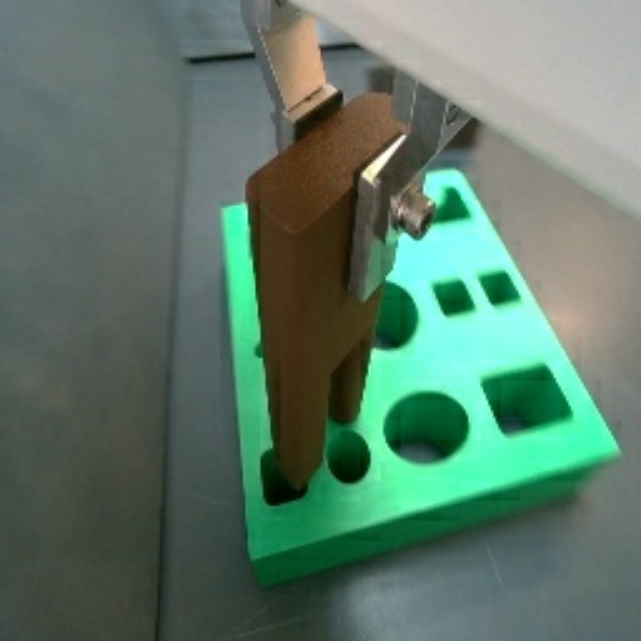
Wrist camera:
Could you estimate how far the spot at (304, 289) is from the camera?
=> Close to 12.4 cm.
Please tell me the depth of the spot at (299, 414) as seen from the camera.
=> Depth: 16.8 cm.
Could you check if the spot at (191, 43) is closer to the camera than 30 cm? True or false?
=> false
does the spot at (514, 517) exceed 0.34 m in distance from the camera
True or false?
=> false
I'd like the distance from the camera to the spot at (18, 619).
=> Maybe 18.3 cm.
